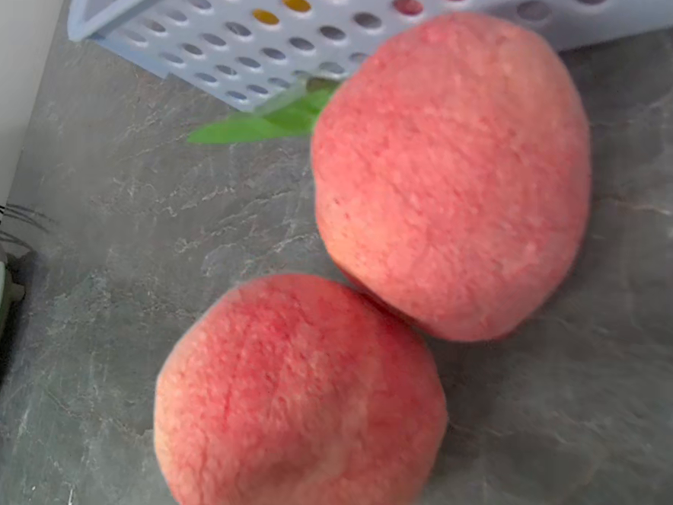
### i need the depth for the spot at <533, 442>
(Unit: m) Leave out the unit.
0.127

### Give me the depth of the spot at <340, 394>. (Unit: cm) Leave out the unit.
10.9

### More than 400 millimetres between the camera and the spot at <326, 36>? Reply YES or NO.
NO

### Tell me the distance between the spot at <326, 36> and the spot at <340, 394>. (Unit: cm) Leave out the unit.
11.0

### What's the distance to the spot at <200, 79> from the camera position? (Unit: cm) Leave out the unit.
22.3

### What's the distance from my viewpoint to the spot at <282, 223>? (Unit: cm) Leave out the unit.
22.4

